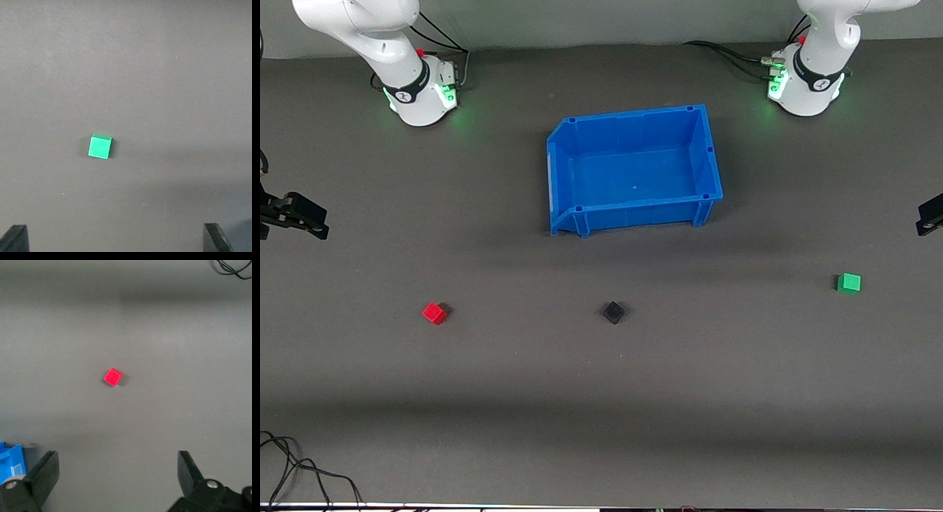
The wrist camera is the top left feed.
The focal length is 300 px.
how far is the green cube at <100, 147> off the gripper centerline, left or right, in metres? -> left by 0.06 metres
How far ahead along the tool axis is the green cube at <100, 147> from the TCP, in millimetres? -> 396 millimetres
